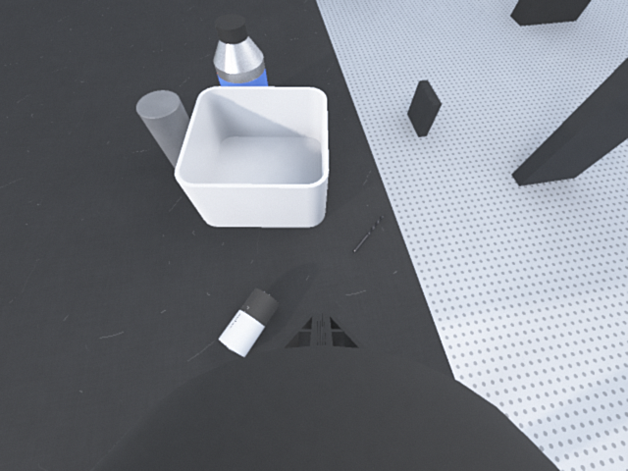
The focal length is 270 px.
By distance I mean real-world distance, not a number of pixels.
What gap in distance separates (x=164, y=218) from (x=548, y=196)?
1744 mm

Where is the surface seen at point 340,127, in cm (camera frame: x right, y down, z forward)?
(3.5, -14.4, 35.9)

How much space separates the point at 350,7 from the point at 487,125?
1586 mm

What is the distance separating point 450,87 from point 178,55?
1878mm

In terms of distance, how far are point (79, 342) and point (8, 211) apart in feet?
0.616

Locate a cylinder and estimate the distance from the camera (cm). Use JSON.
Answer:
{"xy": [165, 121], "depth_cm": 25.7}

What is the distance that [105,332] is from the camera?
0.238m

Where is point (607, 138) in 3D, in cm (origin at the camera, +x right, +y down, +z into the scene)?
(126.8, -41.7, 116.3)

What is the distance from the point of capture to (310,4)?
0.511 m

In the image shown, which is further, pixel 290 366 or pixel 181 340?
pixel 181 340

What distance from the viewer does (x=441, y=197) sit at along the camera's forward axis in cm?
136.8

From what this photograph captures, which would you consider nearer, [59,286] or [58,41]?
[59,286]

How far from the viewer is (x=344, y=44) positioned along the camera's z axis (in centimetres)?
200.2

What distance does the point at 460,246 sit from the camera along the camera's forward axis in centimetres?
124.1

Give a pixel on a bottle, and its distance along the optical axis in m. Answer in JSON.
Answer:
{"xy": [237, 54], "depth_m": 0.276}

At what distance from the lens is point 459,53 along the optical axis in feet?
6.425

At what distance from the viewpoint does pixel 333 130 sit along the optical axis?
13.98 inches

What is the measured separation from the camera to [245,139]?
34.3cm

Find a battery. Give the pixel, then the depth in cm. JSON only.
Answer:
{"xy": [249, 322], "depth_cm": 21.8}

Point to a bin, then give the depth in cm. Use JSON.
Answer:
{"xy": [257, 153], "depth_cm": 33.2}
